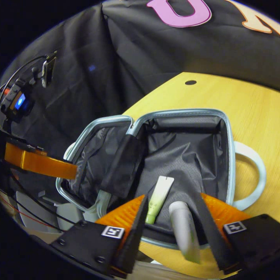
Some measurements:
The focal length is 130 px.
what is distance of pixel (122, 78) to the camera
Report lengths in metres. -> 0.867 metres
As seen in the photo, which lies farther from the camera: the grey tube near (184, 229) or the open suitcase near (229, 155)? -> The open suitcase
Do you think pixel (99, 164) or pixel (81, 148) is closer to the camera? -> Pixel (99, 164)
